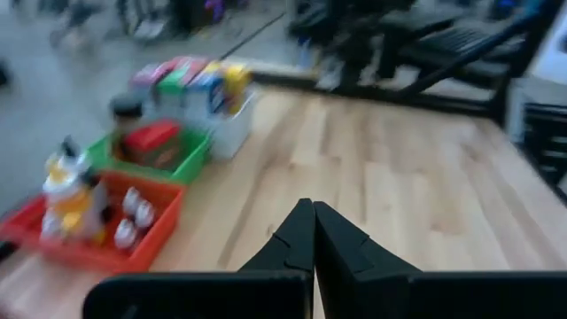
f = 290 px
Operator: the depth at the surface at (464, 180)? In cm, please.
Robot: Approx. 40 centimetres.
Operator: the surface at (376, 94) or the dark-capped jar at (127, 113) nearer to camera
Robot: The dark-capped jar at (127, 113).
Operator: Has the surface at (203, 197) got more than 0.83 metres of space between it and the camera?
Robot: No.
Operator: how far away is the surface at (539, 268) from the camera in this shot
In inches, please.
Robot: Approx. 12 inches.
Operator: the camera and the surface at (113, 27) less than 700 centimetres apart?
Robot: Yes.
